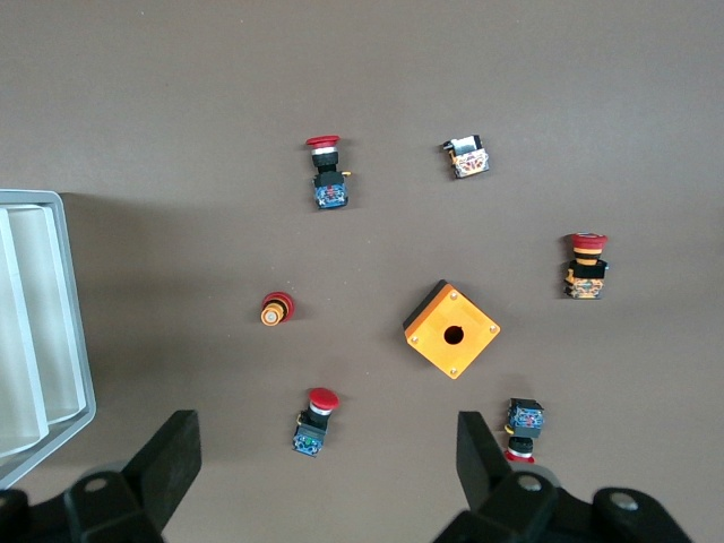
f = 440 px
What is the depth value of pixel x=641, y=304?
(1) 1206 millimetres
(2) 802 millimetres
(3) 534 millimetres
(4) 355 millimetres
(3) 534 millimetres
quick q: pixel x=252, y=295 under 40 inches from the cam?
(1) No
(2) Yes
(2) Yes
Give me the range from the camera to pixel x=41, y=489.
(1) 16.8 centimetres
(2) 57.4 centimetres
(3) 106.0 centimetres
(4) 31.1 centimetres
(2) 57.4 centimetres
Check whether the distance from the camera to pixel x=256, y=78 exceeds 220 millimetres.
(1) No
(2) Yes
(2) Yes
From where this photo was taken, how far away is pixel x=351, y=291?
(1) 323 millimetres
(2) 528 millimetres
(2) 528 millimetres
